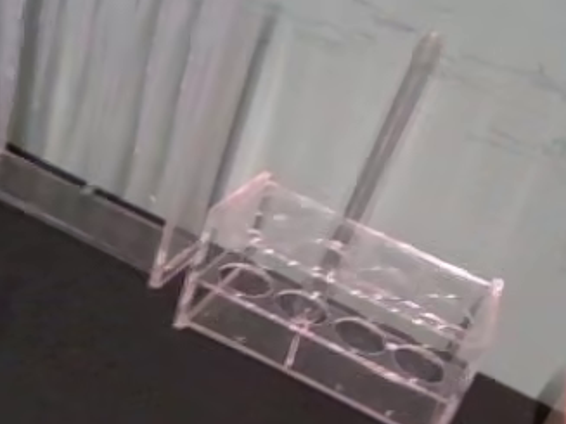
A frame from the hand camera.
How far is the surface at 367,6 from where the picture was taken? 14.8 inches
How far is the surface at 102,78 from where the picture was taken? 17.8 inches
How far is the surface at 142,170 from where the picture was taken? 18.4 inches
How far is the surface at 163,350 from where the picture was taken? 13.9 inches
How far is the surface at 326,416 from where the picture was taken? 13.5 inches
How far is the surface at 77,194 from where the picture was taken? 17.7 inches
